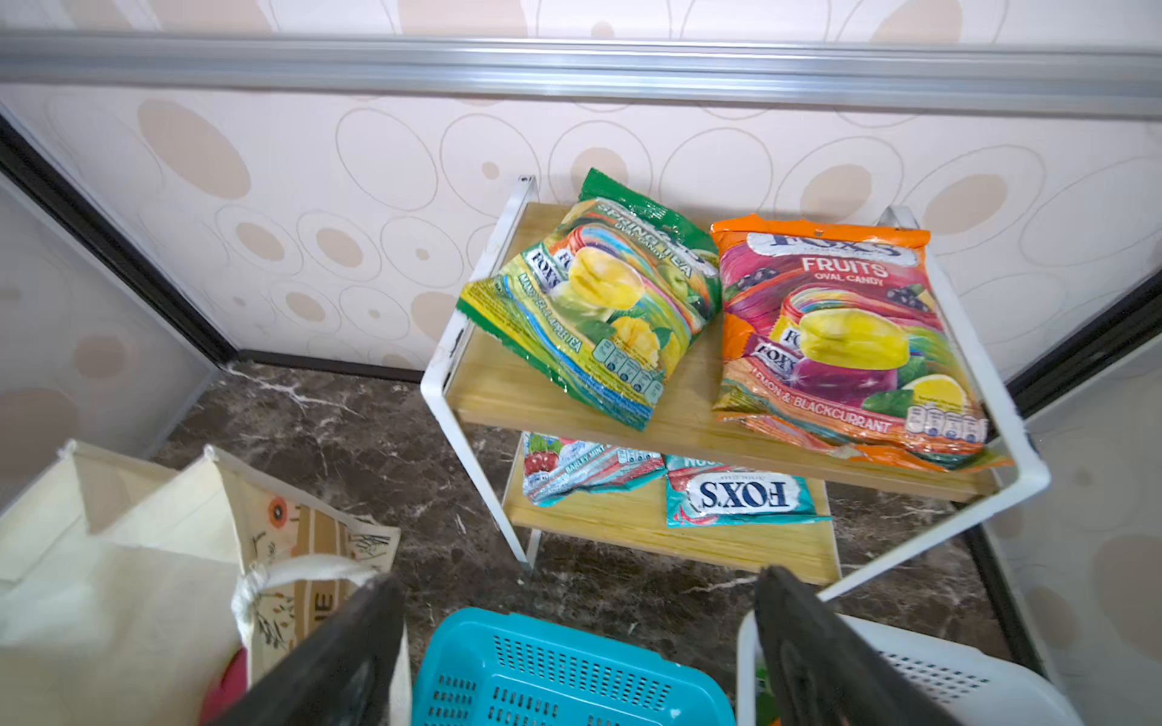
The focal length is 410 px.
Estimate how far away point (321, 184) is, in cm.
45.8
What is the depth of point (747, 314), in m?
0.228
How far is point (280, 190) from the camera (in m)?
0.470
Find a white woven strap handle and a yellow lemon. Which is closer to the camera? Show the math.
White woven strap handle: at (312, 565), depth ≈ 27.2 cm
Yellow lemon: at (934, 389), depth ≈ 19.8 cm
Compare the depths: 19.8 < 27.2
Closer to the camera: yellow lemon
